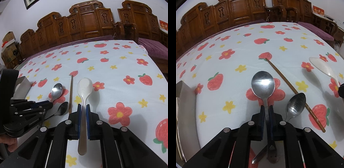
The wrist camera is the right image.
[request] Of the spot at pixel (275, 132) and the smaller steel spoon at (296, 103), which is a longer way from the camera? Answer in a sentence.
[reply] Between the spot at pixel (275, 132) and the smaller steel spoon at (296, 103), the greater distance from the camera belongs to the smaller steel spoon at (296, 103).
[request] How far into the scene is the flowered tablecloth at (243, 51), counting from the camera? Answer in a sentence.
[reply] The image puts the flowered tablecloth at (243, 51) at a depth of 22.3 centimetres.
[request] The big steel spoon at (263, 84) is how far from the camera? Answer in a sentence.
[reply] As far as I can tell, the big steel spoon at (263, 84) is 13.7 centimetres from the camera.
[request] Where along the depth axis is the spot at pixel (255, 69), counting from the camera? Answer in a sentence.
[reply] Relative to the camera, the spot at pixel (255, 69) sits at a depth of 17.8 centimetres.
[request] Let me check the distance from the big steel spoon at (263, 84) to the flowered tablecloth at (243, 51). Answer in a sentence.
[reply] The actual distance between the big steel spoon at (263, 84) and the flowered tablecloth at (243, 51) is close to 14.2 centimetres.
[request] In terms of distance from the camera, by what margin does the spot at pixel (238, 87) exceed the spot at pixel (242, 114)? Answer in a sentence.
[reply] Subtracting the depth of the spot at pixel (242, 114) from that of the spot at pixel (238, 87) gives 3.0 centimetres.
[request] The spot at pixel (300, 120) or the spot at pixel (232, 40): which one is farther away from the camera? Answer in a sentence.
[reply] Of the spot at pixel (300, 120) and the spot at pixel (232, 40), the camera is farther from the spot at pixel (232, 40).
